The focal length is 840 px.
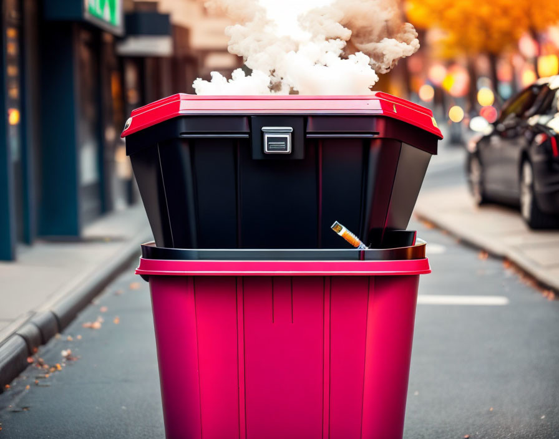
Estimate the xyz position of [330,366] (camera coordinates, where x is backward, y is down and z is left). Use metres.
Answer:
(-3.28, 0.58, -0.20)

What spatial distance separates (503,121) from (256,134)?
9.31 metres

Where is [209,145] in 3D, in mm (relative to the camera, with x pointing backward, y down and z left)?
(-3225, -284, 269)

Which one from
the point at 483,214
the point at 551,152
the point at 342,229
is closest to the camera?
the point at 342,229

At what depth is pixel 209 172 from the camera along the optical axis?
128 inches

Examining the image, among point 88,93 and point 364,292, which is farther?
point 88,93

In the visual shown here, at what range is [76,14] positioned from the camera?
9898mm

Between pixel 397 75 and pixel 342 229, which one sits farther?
pixel 397 75

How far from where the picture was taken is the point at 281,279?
3.23 meters

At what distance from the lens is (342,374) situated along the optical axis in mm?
3277

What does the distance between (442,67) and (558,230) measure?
61.2 m

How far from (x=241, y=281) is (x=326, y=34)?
1185mm

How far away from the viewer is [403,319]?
3293 millimetres

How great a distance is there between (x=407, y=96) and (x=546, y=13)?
83.9 ft

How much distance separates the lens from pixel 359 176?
325cm

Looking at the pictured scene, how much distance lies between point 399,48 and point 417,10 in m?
26.3

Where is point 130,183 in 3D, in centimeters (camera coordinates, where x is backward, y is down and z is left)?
(-1555, -68, 277)

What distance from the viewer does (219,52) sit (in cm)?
2784

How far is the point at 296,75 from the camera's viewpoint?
11.3ft

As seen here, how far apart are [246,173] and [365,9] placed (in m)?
1.16

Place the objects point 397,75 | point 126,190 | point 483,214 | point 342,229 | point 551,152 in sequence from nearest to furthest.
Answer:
1. point 342,229
2. point 551,152
3. point 483,214
4. point 126,190
5. point 397,75

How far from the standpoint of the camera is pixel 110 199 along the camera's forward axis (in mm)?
13906

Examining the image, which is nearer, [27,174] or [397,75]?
[27,174]
